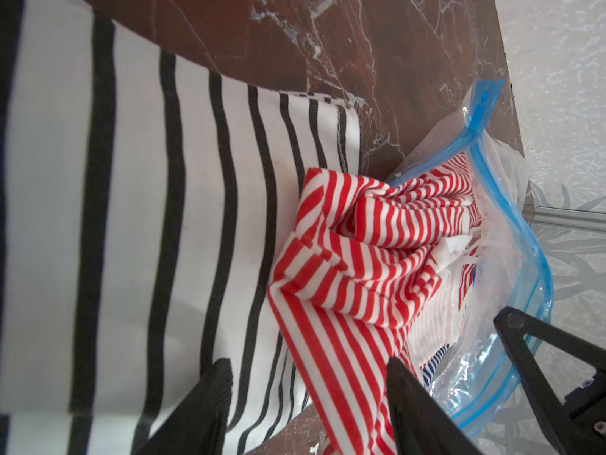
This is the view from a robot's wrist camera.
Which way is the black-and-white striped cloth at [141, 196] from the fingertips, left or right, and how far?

Left by 4.7cm.

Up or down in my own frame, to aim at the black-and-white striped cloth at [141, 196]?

Up.

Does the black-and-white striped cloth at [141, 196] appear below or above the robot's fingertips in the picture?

Above.

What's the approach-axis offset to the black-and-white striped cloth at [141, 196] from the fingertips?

0.5cm.

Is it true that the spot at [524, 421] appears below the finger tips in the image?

Yes.

